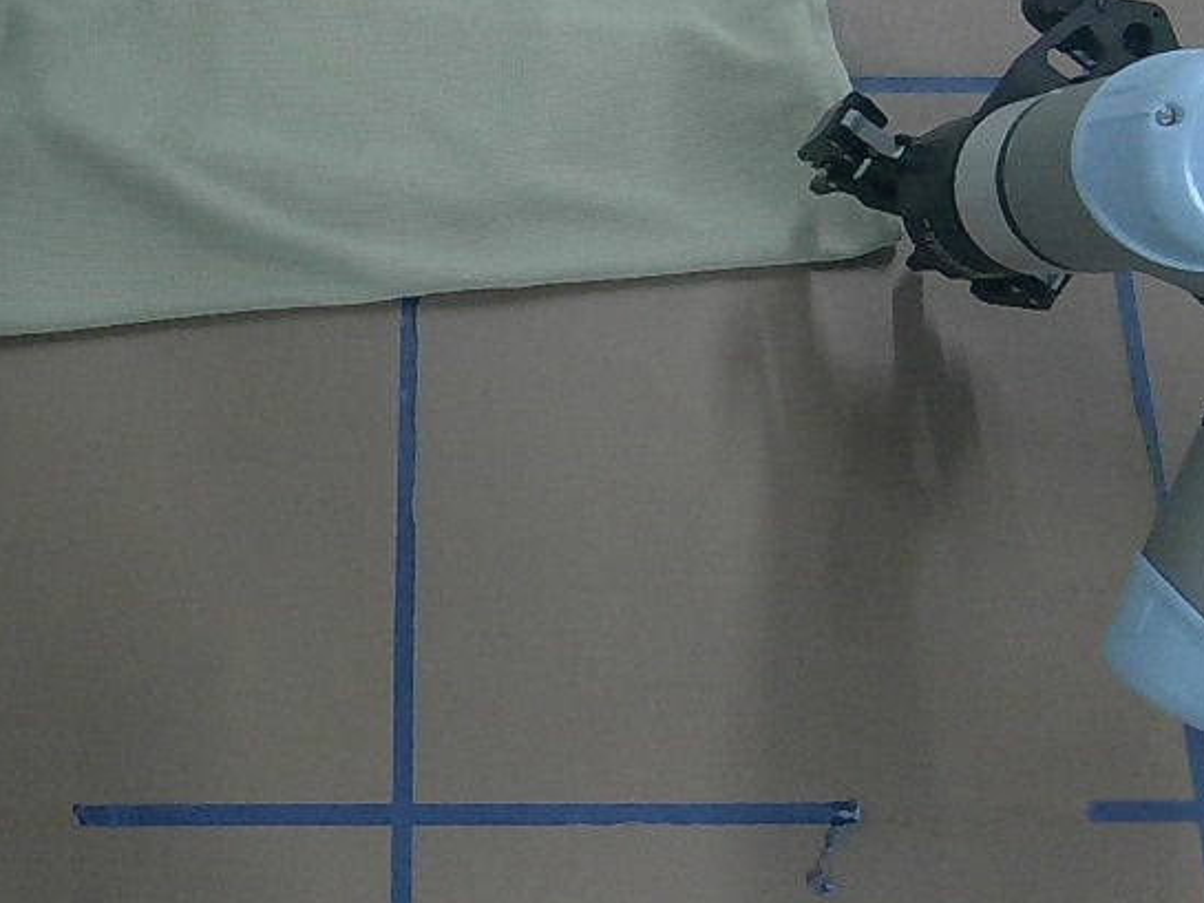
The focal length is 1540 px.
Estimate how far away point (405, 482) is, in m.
0.82
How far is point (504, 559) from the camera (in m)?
0.80
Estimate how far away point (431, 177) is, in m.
0.86
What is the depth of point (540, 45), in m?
0.89
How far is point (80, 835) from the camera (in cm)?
75.6
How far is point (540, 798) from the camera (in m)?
0.76
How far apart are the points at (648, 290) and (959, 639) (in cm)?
24.2
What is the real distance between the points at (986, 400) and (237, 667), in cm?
42.1
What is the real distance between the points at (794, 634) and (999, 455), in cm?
15.0
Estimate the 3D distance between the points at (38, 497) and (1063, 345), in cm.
56.1
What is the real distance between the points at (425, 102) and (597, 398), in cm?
19.7
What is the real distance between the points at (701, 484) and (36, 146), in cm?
40.4
